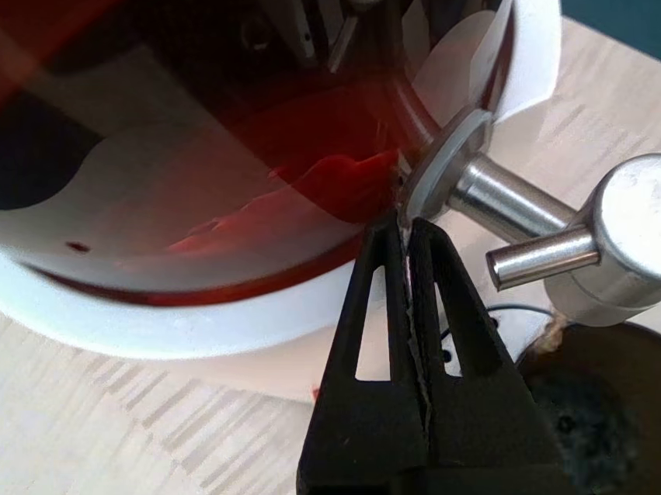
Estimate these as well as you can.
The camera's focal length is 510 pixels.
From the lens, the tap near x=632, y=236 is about 8.7 centimetres away.
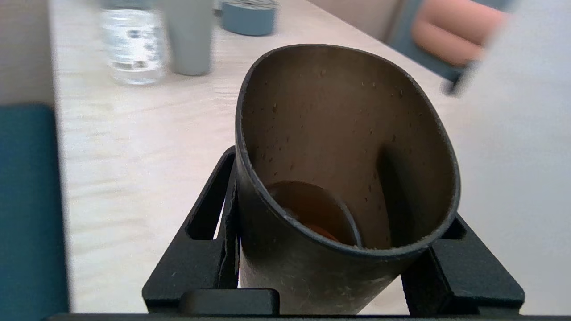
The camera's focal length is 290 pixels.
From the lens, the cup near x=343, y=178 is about 15.2 centimetres away.
